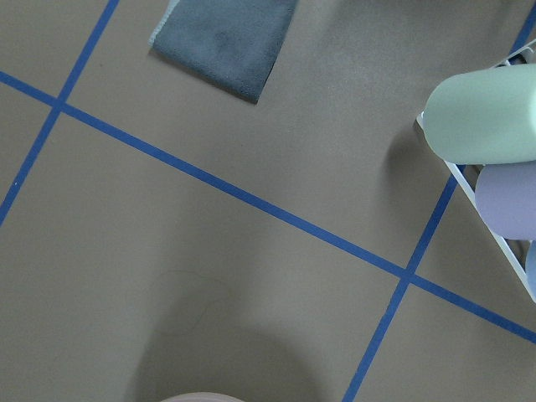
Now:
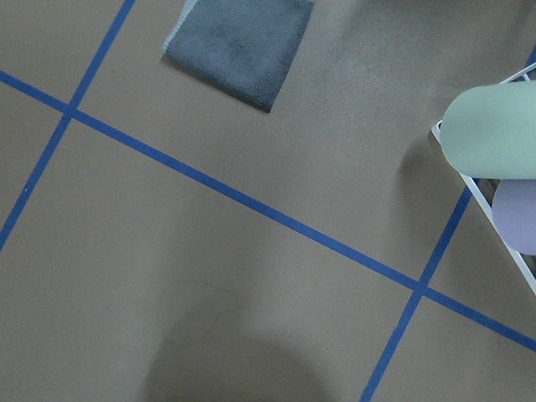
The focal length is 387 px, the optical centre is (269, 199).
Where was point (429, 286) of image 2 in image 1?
[416, 273]
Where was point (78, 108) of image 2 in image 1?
[66, 101]
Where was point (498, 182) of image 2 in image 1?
[481, 168]
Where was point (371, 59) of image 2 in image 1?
[356, 50]
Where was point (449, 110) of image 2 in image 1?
[431, 98]
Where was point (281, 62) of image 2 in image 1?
[268, 54]
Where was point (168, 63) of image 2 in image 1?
[156, 56]
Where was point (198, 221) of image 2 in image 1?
[188, 212]
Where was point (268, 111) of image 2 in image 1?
[255, 103]
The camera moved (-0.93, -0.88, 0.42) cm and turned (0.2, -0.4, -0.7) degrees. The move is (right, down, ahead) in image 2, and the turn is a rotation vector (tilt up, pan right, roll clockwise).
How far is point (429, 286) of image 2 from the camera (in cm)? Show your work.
Match in image 1: (416, 273)
Lens distortion: small
With the camera's turn undone = (416, 273) rotated by (-0.2, 0.4, 0.7) degrees = (418, 276)
Shift in x = 418 - 429 = -11 px
Pixels from centre = 418 - 269 = 149 px
Depth = (focal length × move right - pixels from centre × move ahead) / shift = (387 × (-0.93) - 149 × 0.42) / (-11) = (-359.91 - 62.58) / (-11) = -422.49 / (-11) = 38.4 cm
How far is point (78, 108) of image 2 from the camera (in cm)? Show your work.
Match in image 1: (66, 101)
Lens distortion: small
With the camera's turn undone = (66, 101) rotated by (-0.2, 0.4, 0.7) degrees = (71, 100)
Shift in y = 100 - 108 = -8 px, too small to triangulate
Depth by eye ≈ 39.8 cm
